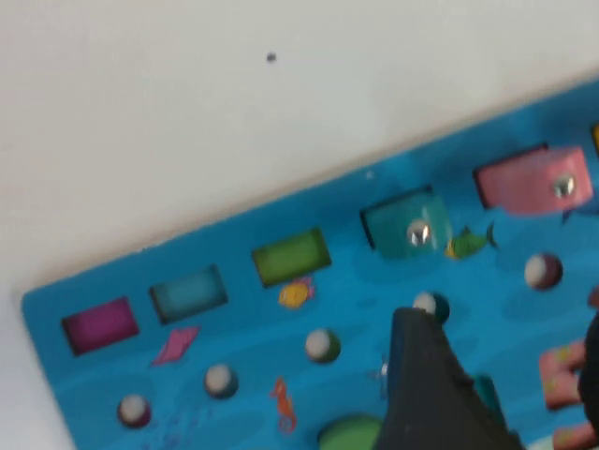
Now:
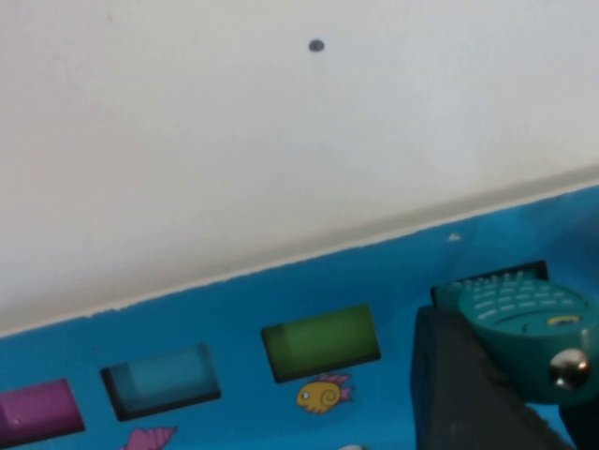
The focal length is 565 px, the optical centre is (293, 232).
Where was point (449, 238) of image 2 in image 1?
[367, 176]
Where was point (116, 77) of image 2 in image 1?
[146, 95]
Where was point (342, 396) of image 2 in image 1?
[308, 294]
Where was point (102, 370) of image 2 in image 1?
[149, 289]
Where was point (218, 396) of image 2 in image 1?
[226, 301]
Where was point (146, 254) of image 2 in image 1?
[172, 208]
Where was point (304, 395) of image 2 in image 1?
[283, 295]
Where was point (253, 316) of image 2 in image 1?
[245, 242]
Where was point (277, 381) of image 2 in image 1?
[264, 287]
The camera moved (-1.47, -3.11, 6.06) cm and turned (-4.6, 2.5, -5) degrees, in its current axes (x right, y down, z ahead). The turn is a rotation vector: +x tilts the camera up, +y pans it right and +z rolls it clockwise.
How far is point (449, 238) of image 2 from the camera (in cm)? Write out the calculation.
Match in image 1: (367, 176)
Lens distortion: small
Corrected for the turn = (367, 176) rotated by (4.6, -2.5, 5) degrees = (349, 136)
Shift in y = 136 − 238 = -102 px
Pixels from centre = 136 − 232 = -96 px
Depth = (focal length × move down − pixels from centre × move ahead) ÷ shift = (565 × (-3.11) − (-96) × 6.06) ÷ (-102) = (-1757.15 − (-581.76)) ÷ (-102) = -1175.39 ÷ (-102) = 11.5 cm
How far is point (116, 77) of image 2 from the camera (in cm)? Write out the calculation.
Match in image 1: (146, 95)
Lens distortion: small
Corrected for the turn = (146, 95) rotated by (4.6, -2.5, 5) degrees = (131, 30)
Shift in y = 30 − 77 = -47 px
Pixels from centre = 30 − 232 = -202 px
Depth = (focal length × move down − pixels from centre × move ahead) ÷ shift = (565 × (-3.11) − (-202) × 6.06) ÷ (-47) = (-1757.15 − (-1224.12)) ÷ (-47) = -533.03 ÷ (-47) = 11.3 cm
